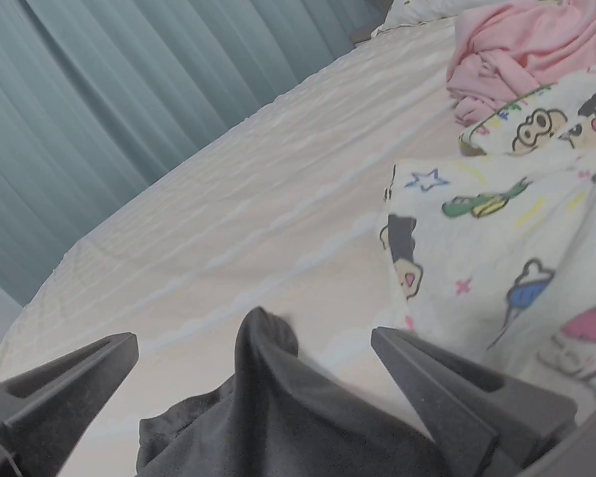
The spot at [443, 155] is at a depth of 20.5 cm.
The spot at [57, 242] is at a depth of 119.3 cm.
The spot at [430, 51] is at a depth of 40.3 cm.
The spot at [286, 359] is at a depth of 12.6 cm.
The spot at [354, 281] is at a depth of 16.8 cm.
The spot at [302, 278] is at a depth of 19.2 cm.
